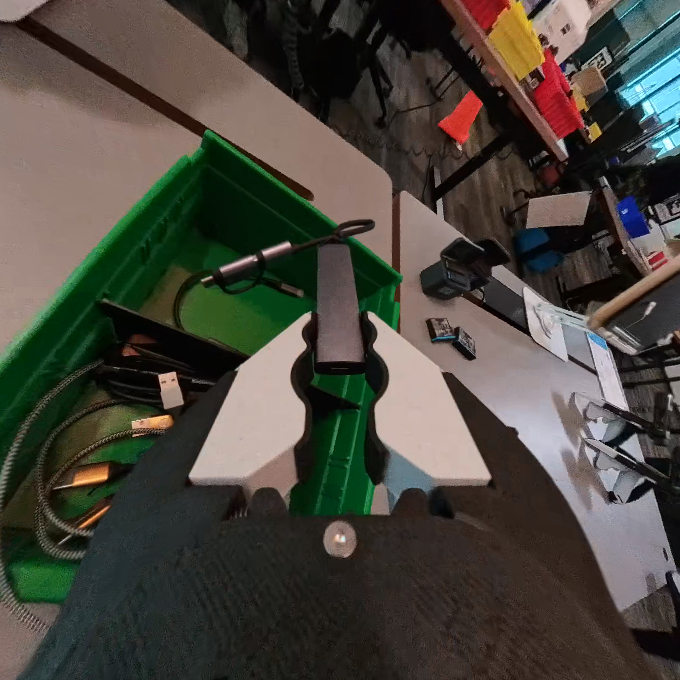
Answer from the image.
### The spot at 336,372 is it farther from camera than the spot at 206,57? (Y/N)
N

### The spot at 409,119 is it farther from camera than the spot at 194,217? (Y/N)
Y

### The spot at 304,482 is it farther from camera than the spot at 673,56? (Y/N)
N

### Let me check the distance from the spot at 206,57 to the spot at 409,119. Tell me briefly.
I'd say 2.561m.

